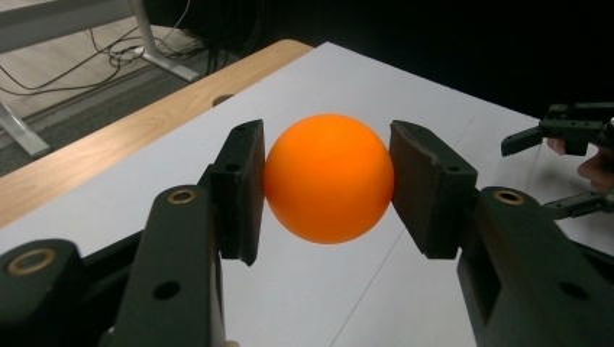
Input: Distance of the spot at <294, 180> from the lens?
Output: Maybe 3.9 inches.
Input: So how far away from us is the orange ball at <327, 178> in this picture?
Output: Close to 3.8 inches.
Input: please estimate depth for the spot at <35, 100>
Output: About 61.8 inches from the camera.
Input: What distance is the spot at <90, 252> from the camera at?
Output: Depth: 11.1 inches.
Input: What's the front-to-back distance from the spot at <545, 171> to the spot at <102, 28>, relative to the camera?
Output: Approximately 71.3 inches.
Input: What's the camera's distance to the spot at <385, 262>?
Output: I'd say 11.5 inches.
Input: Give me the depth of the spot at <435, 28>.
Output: 41.2 inches.
